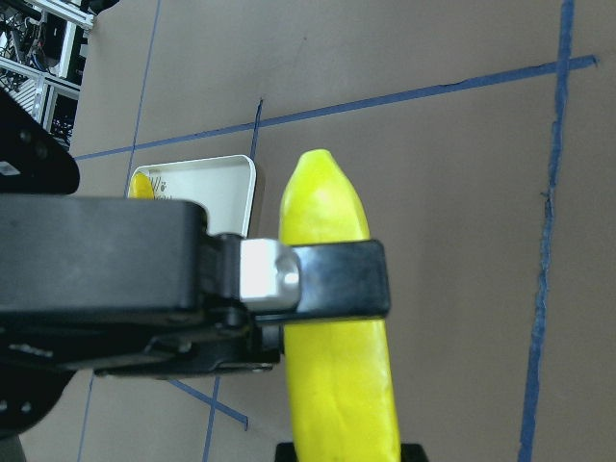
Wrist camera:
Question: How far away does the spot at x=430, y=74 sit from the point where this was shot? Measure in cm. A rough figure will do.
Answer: 46 centimetres.

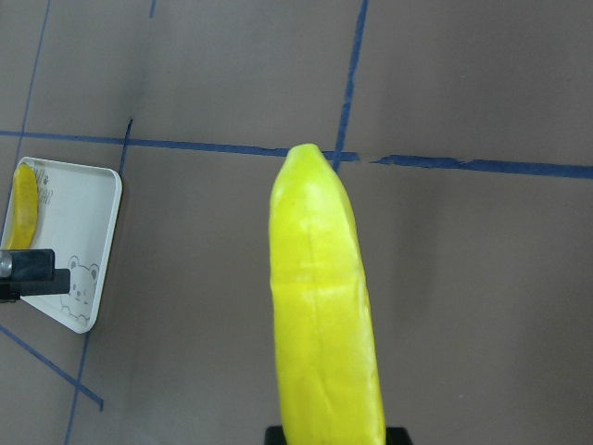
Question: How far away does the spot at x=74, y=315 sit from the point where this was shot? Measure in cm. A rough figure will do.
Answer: 71 centimetres.

